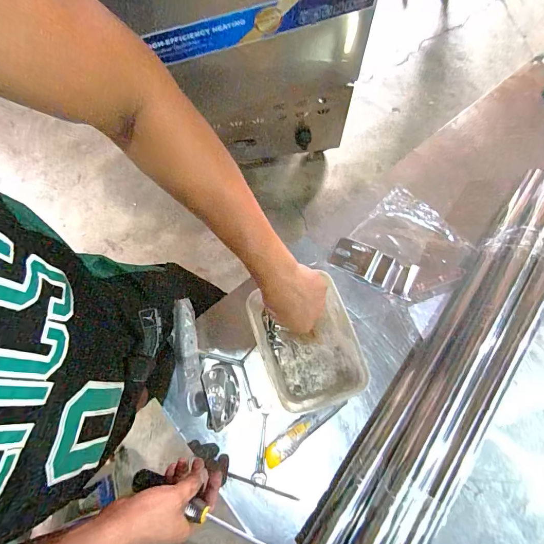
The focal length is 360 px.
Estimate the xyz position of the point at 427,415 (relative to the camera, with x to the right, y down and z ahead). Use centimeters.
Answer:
(22.1, 20.5, 50.4)

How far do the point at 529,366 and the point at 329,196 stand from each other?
100.4 centimetres

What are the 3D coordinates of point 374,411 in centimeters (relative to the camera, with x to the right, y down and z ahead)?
(16.1, 22.0, 55.9)

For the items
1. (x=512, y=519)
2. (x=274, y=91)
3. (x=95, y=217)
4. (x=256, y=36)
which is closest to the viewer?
(x=512, y=519)

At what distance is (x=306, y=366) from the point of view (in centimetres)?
58.8

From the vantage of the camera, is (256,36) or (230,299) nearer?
(230,299)

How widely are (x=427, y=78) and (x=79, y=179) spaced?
154.6 cm

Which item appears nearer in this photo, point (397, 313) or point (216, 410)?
point (216, 410)

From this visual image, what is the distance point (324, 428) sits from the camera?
0.606 metres

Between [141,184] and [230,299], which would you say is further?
[141,184]

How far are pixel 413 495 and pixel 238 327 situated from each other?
34.6 centimetres

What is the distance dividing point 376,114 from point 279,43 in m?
0.505

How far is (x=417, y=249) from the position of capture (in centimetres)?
63.0

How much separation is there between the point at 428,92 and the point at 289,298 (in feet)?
5.034

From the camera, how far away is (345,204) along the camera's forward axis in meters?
1.422

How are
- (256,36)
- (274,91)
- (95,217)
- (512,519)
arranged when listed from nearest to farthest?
(512,519) → (256,36) → (274,91) → (95,217)

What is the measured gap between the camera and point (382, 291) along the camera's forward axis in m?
0.611

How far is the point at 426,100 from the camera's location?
1.557m

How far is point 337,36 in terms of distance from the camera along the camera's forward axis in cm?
138.6

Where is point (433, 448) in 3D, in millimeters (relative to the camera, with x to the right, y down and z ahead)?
(219, 240, 480)

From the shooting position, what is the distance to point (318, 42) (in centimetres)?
141.7

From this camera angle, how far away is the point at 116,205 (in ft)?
4.761

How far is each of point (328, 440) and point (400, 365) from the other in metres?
0.174
